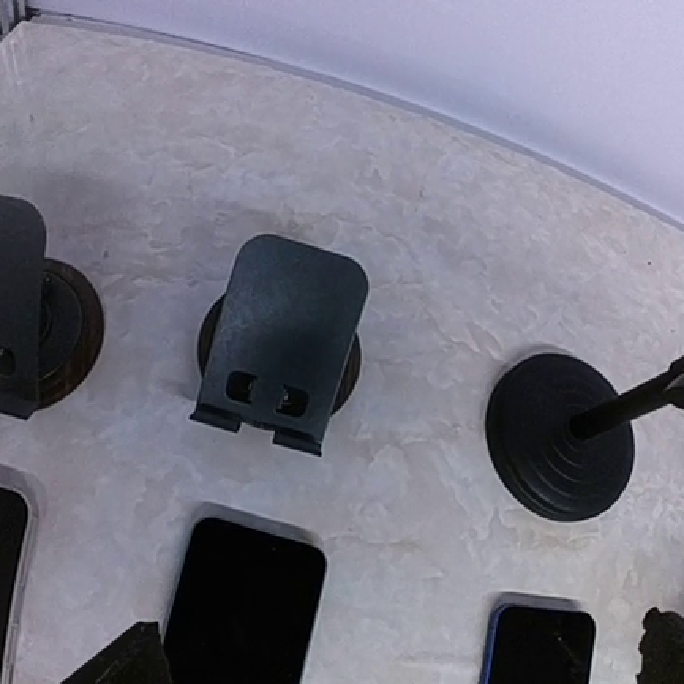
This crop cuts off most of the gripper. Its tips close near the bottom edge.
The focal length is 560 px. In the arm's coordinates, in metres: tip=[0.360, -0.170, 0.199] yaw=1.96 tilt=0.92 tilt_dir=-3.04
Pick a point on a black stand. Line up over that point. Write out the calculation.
Black stand: at (559, 422)
Where the gripper would land: (274, 627)
Error right in the picture ≈ 0.170 m
Error up in the picture ≈ 0.119 m
Picture right, in the arm's axes = (cos(yaw), sin(yaw)) = (cos(1.96), sin(1.96)) = (-0.379, 0.925)
Picture up, in the arm's axes = (-sin(yaw), cos(yaw)) = (-0.925, -0.379)
Move = error right · picture right + error up · picture up = 0.170 · (-0.379, 0.925) + 0.119 · (-0.925, -0.379) = (-0.175, 0.112) m
New position = tip + move = (0.360, -0.170) + (-0.175, 0.112) = (0.185, -0.058) m
Distance to move = √((-0.175)² + 0.112²) = 0.208 m
Lined up before the move (within 0.02 m)? 0.208 ≥ 0.02, so no
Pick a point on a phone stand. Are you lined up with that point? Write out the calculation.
Phone stand: at (278, 351)
Where the gripper would land: (274, 627)
Error right in the picture ≈ -0.008 m
Error up in the picture ≈ 0.133 m
Picture right, in the arm's axes = (cos(yaw), sin(yaw)) = (cos(1.96), sin(1.96)) = (-0.379, 0.925)
Picture up, in the arm's axes = (-sin(yaw), cos(yaw)) = (-0.925, -0.379)
Move = error right · picture right + error up · picture up = -0.008 · (-0.379, 0.925) + 0.133 · (-0.925, -0.379) = (-0.120, -0.058) m
New position = tip + move = (0.360, -0.170) + (-0.120, -0.058) = (0.240, -0.228) m
Distance to move = √((-0.120)² + (-0.058)²) = 0.133 m
Lined up (within 0.02 m)? 0.133 ≥ 0.02, so no
